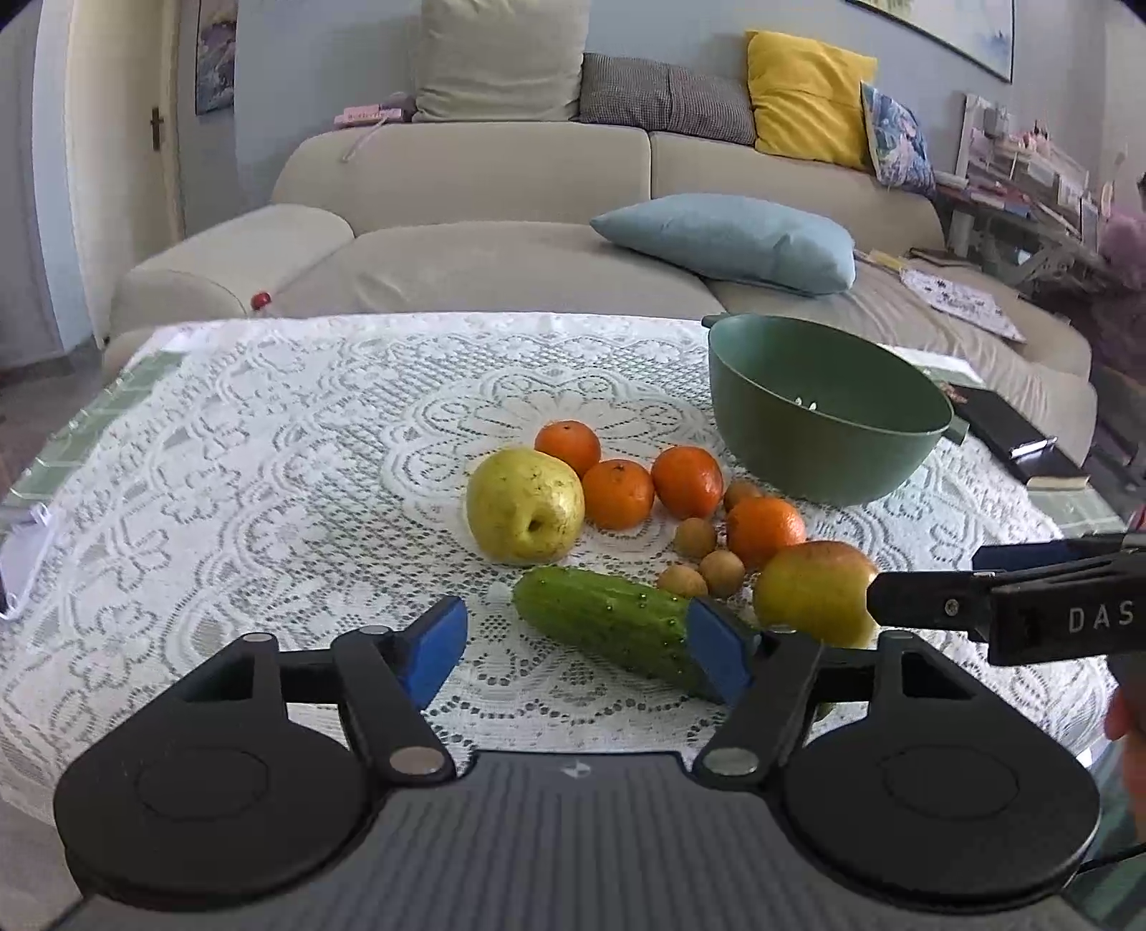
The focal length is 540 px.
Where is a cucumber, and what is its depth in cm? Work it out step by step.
Location: (614, 619)
Edge pixels: (609, 661), (639, 584)
Apparent size = sqrt((639 - 609)**2 + (661 - 584)**2) = 83 px
Actual size ~ 3.8 cm
Depth = focal length * actual size / apparent size = 540 * 3.8 / 83 = 24.7 cm
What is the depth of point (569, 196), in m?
1.186
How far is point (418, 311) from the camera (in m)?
0.647
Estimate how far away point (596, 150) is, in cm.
116.0
